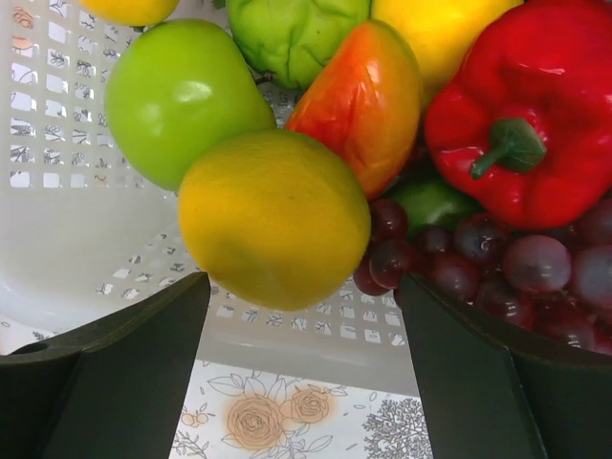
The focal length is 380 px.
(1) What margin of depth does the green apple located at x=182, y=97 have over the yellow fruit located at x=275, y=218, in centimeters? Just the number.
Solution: 3.1
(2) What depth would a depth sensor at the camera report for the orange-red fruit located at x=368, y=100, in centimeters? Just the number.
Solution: 15.1
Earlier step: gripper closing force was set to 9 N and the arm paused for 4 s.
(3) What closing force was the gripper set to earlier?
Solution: The gripper's closing force was set to 9 N.
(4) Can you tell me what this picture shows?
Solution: A dark two-fingered gripper is held over a white plastic basket of colourful fruit and vegetables, which sits on a white surface with a floral pattern.
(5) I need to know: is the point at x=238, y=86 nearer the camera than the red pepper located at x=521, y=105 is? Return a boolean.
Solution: False
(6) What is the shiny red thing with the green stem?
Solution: It is a red bell pepper.
